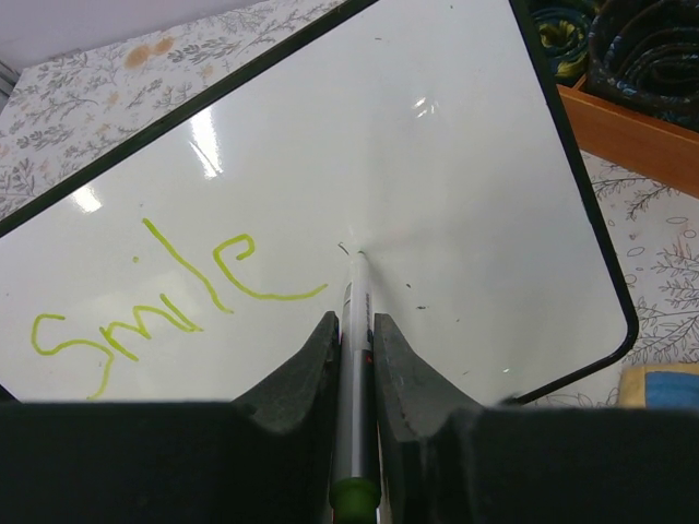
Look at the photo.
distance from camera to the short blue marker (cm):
No short blue marker visible
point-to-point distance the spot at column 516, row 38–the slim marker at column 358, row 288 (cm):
11
